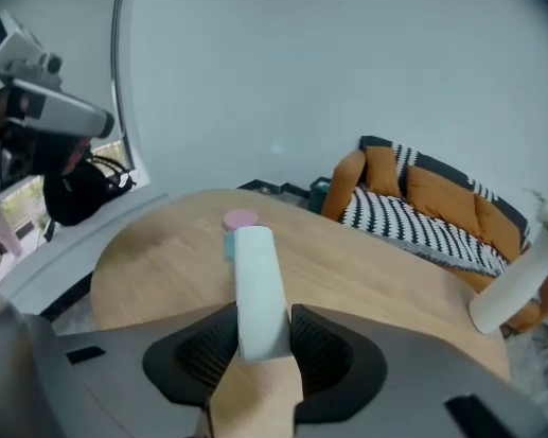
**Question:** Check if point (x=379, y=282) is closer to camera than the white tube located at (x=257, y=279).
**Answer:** no

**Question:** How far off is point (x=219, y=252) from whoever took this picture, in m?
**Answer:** 0.298 metres

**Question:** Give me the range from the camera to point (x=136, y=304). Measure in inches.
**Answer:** 7.3 inches

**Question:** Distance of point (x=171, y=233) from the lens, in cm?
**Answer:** 32.7 centimetres

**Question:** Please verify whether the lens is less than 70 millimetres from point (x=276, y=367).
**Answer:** no

